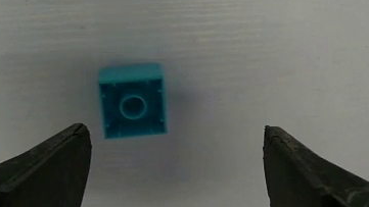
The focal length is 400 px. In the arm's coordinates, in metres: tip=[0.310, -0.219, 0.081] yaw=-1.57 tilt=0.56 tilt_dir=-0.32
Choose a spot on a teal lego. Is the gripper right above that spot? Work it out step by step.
Teal lego: pixel (134, 101)
Spot straight below the gripper: (159, 87)
Offset right in the image ~ -0.013 m
Offset up in the image ~ -0.008 m
Image right, in the arm's axes = (cos(yaw), sin(yaw)) = (cos(-1.57), sin(-1.57)) = (0.001, -1.000)
Image up, in the arm's axes = (-sin(yaw), cos(yaw)) = (1.000, 0.001)
Move = offset right * image right + offset up * image up = -0.013 * (0.001, -1.000) + (-0.008) * (1.000, 0.001) = (-0.008, 0.013) m
Goal = tip + move = (0.310, -0.219) + (-0.008, 0.013) = (0.302, -0.206) m
Distance to move = sqrt((-0.008)**2 + 0.013**2) = 0.015 m
Lined up (within 0.02 m)? 0.015 < 0.02, so yes
